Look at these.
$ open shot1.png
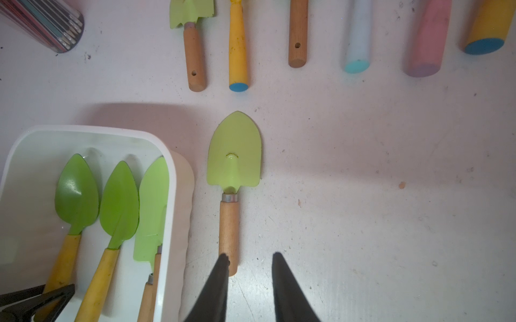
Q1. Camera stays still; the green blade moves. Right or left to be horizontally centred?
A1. right

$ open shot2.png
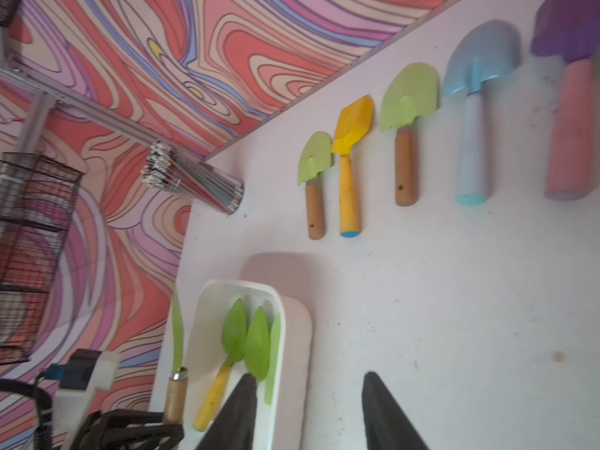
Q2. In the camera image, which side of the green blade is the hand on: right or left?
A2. left

